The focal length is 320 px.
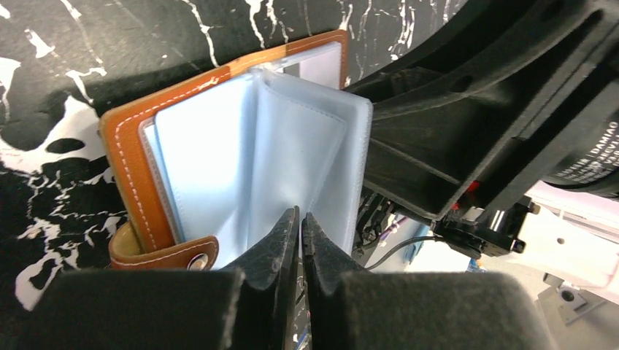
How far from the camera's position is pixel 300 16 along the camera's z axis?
0.164 metres

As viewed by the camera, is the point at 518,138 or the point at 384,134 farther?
the point at 384,134

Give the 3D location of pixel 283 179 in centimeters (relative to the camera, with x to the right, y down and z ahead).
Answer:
(-1.0, 0.1, 15.3)

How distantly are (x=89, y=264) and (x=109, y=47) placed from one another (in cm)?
7.8

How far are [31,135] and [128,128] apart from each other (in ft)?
0.084

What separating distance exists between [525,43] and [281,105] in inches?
3.65

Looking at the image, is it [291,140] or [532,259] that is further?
[532,259]

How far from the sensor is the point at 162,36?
110 mm

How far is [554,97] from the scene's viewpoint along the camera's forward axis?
4.24 inches

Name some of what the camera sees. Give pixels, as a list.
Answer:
- clear sleeve (212, 168)

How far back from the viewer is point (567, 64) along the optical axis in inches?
3.94

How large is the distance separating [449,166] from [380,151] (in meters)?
0.031

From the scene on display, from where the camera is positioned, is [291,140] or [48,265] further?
[291,140]

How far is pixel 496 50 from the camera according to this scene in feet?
0.370

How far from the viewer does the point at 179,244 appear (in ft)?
0.400

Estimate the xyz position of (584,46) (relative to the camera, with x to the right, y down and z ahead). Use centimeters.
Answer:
(8.7, -4.1, 9.6)

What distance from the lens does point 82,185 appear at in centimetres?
10.5

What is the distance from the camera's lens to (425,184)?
152 millimetres
